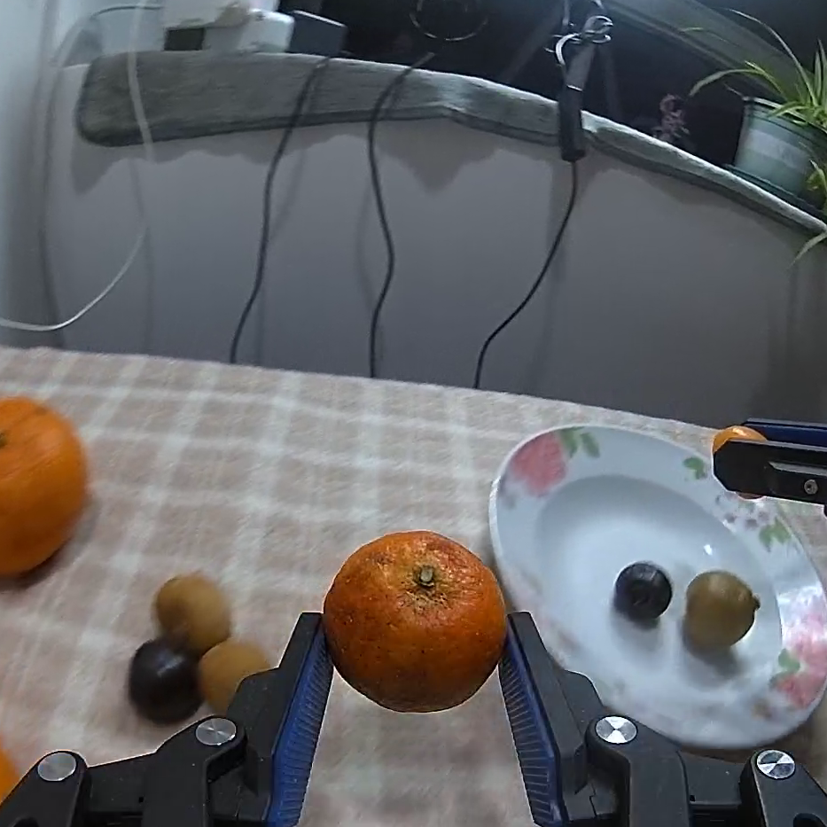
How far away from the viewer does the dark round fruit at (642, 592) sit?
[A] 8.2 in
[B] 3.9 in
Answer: [A] 8.2 in
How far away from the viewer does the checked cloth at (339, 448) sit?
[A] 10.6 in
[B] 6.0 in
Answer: [A] 10.6 in
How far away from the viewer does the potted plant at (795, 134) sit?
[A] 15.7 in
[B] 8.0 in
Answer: [A] 15.7 in
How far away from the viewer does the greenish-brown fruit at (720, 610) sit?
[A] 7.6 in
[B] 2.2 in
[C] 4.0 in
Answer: [A] 7.6 in
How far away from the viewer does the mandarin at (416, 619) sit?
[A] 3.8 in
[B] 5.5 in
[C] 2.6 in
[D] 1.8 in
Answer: [A] 3.8 in
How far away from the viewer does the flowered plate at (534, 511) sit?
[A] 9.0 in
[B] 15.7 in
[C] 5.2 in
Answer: [A] 9.0 in
